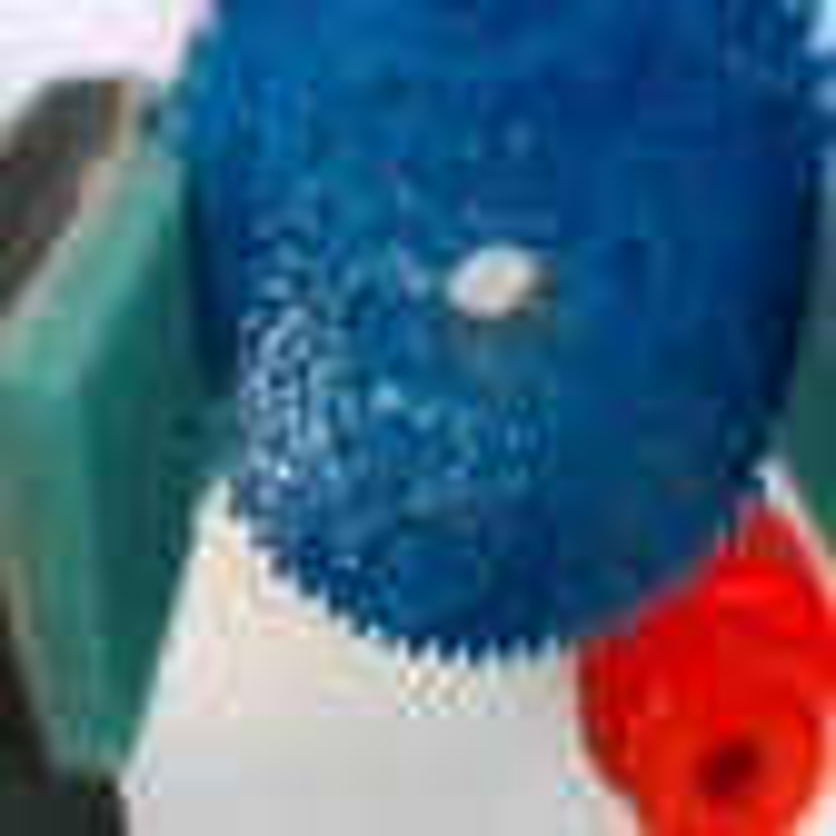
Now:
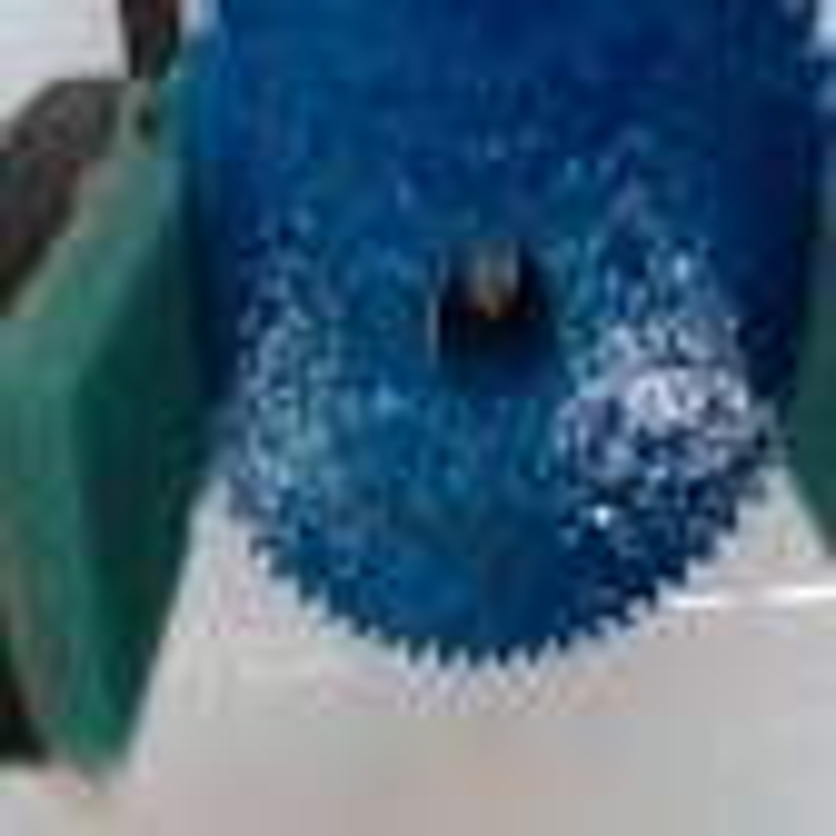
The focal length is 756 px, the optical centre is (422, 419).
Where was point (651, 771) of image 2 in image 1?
out of view
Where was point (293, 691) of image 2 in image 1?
out of view
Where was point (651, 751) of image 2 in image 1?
out of view
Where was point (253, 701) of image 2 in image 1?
out of view
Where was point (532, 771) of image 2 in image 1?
out of view
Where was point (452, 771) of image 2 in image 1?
out of view
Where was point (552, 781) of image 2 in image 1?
out of view
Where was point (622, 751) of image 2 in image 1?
out of view
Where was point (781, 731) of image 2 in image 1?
out of view
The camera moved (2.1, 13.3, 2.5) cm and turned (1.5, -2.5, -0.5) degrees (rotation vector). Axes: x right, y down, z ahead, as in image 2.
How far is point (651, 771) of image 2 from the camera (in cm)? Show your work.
Same point in image 1: out of view, so can't triangulate
Estimated depth ≈ 39.3 cm
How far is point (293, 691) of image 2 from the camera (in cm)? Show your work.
Same point in image 1: out of view, so can't triangulate
Estimated depth ≈ 37.0 cm
